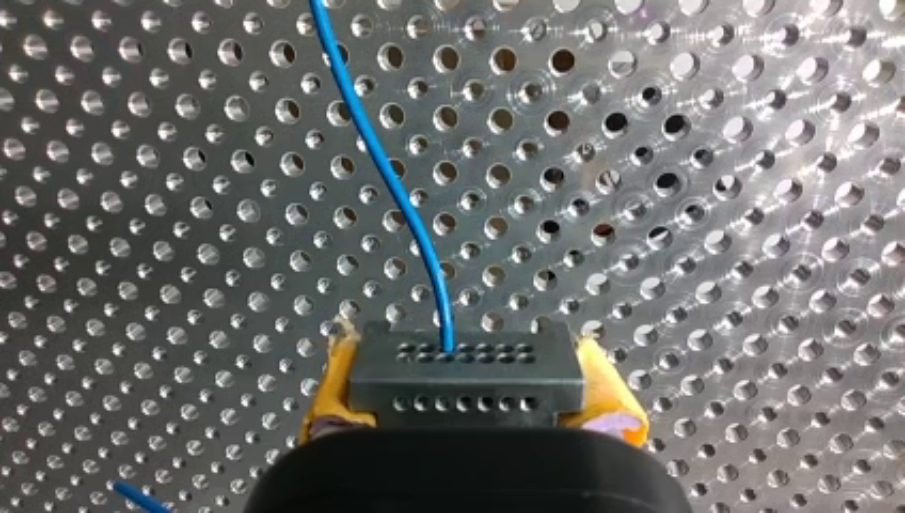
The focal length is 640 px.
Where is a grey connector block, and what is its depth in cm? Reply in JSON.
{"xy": [506, 381], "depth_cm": 11.0}
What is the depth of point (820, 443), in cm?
25.8
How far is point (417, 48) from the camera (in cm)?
22.6
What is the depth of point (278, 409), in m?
0.29
